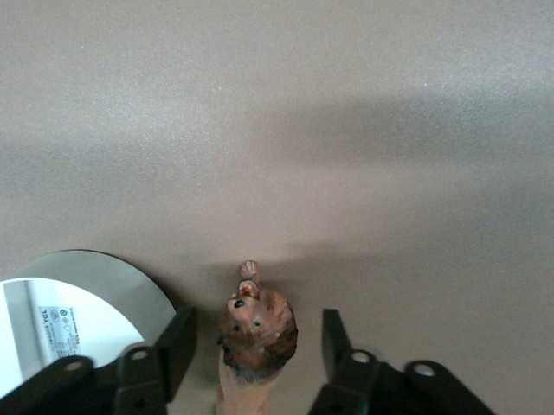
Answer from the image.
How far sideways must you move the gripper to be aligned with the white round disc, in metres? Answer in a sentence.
It's 0.087 m left.
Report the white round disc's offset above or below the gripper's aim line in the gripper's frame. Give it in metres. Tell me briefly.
0.018 m up.
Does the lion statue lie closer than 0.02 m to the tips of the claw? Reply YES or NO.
NO
